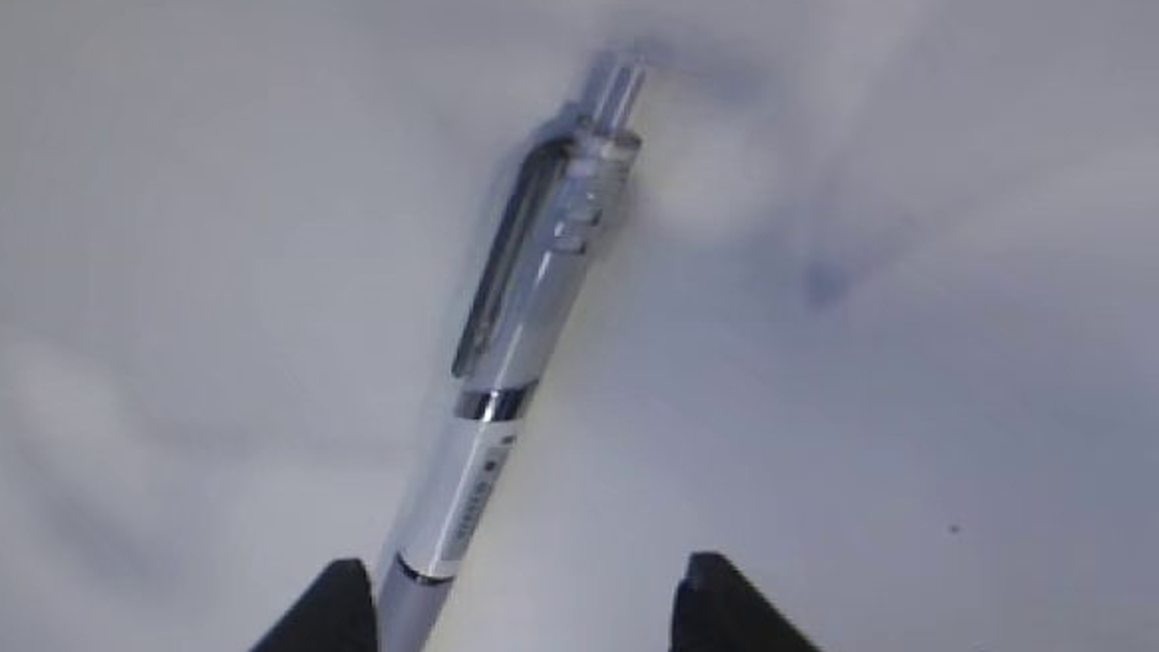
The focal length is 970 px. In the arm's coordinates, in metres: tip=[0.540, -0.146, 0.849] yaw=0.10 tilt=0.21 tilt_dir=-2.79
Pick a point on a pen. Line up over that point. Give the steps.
Pen: at (513, 358)
Going straight down, the gripper lands at: (574, 387)
Error right in the picture ≈ -0.009 m
Error up in the picture ≈ 0.008 m
Picture right, in the arm's axes = (cos(yaw), sin(yaw)) = (cos(0.10), sin(0.10)) = (0.995, 0.100)
Picture up, in the arm's axes = (-sin(yaw), cos(yaw)) = (-0.100, 0.995)
Move = error right × picture right + error up × picture up = -0.009 × (0.995, 0.100) + 0.008 × (-0.100, 0.995) = (-0.010, 0.007) m
New position = tip + move = (0.540, -0.146) + (-0.010, 0.007) = (0.530, -0.139) m
Distance to move = √((-0.010)² + 0.007²) = 0.012 m
Lined up already (within 0.02 m)? 0.012 < 0.02, so yes
